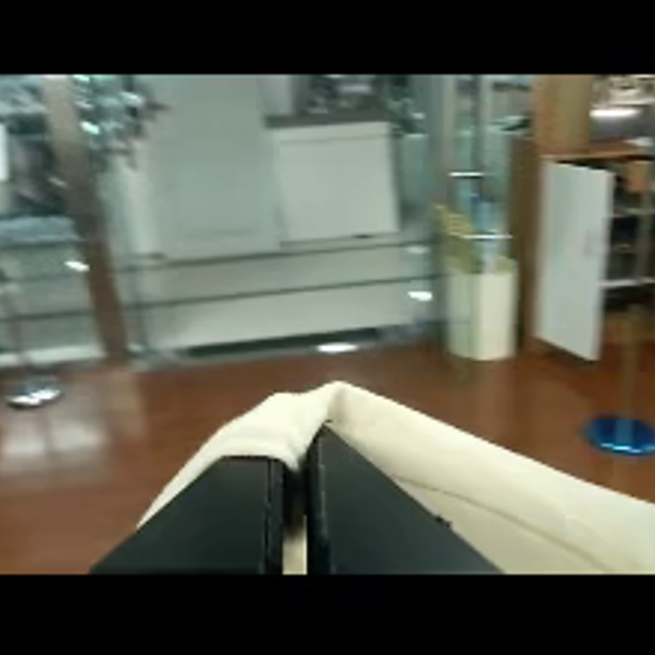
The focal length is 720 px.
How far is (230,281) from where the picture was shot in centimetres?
152.1

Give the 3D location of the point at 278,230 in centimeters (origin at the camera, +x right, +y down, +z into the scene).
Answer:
(-10.3, -20.3, 149.7)

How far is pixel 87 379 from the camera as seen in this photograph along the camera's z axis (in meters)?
1.474

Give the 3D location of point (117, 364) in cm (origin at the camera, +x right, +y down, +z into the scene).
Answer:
(-45.4, 8.1, 153.4)

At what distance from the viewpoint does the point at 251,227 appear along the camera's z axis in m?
1.487

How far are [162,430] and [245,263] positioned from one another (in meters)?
0.416

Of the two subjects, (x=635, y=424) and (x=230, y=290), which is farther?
(x=230, y=290)

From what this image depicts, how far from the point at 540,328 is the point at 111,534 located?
0.914 meters

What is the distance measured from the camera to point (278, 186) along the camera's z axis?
1.462m

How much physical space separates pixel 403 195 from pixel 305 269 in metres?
0.258

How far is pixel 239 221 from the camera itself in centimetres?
147.9

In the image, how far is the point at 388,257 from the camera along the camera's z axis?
1.540 metres

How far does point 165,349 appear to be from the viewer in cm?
155.1

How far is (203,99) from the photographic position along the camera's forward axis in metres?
1.378

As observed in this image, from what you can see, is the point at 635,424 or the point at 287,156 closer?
the point at 635,424

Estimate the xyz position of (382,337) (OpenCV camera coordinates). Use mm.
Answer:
(122, 23, 1594)

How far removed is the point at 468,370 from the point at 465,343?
0.079m

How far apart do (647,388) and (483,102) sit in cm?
62.7

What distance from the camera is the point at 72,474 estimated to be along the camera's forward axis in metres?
1.165

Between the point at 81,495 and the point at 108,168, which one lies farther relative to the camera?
the point at 108,168

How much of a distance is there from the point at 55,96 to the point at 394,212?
70.3 cm
